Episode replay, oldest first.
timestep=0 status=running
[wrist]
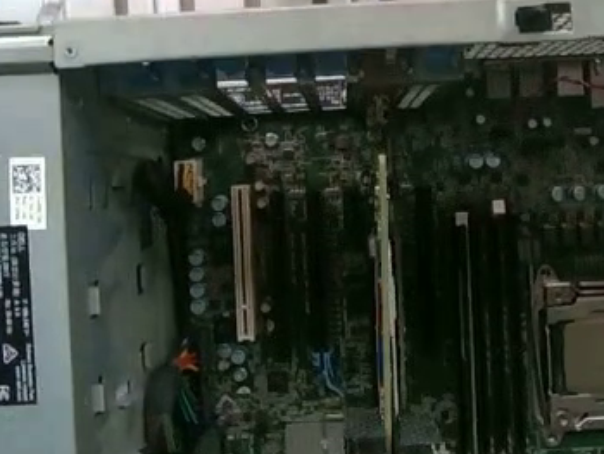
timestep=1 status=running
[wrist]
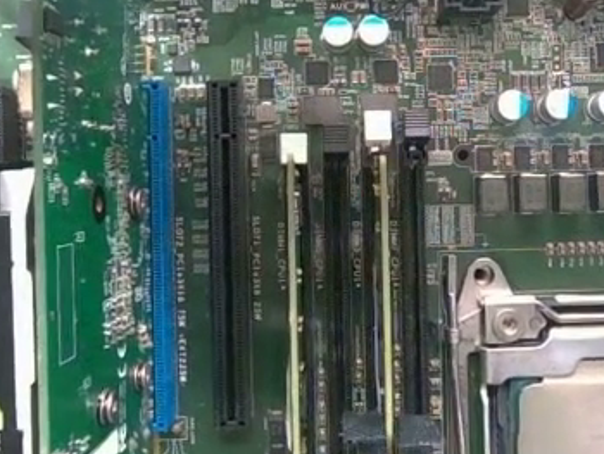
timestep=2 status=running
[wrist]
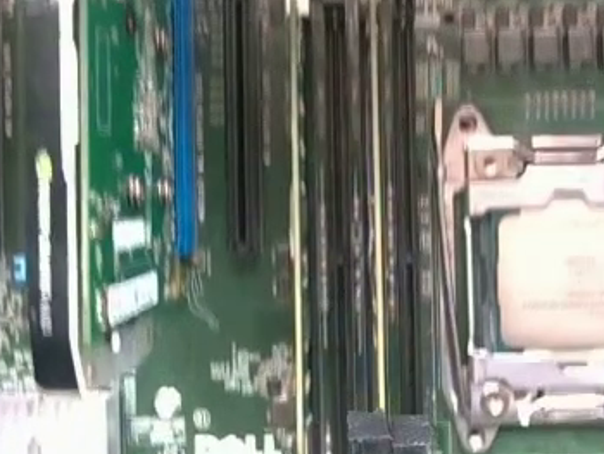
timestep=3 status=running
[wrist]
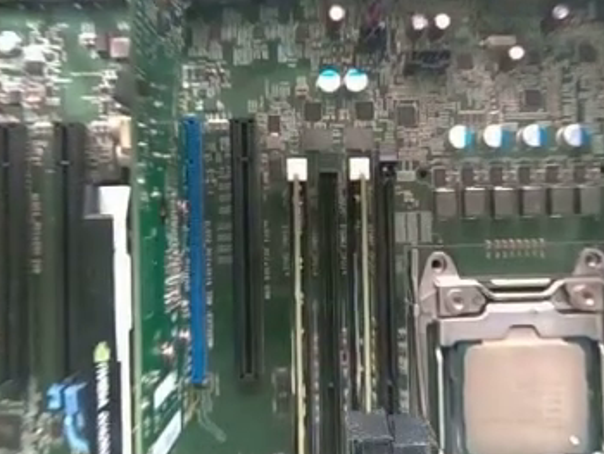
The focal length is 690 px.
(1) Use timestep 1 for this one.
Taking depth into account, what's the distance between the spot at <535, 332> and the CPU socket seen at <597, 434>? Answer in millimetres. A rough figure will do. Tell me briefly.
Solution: Around 30 mm.
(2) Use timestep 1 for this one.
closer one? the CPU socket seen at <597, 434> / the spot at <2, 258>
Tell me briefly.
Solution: That would be the spot at <2, 258>.
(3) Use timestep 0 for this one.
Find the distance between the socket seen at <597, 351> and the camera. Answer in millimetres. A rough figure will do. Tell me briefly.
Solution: Its depth is about 378 mm.
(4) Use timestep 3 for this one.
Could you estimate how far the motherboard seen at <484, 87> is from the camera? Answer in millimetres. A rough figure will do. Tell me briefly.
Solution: Somewhere near 242 mm.
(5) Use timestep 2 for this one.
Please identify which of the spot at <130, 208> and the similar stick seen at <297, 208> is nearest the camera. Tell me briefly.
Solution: The spot at <130, 208> is nearer the lens.
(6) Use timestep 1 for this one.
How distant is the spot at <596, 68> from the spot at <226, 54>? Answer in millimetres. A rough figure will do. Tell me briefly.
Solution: approx 101 mm
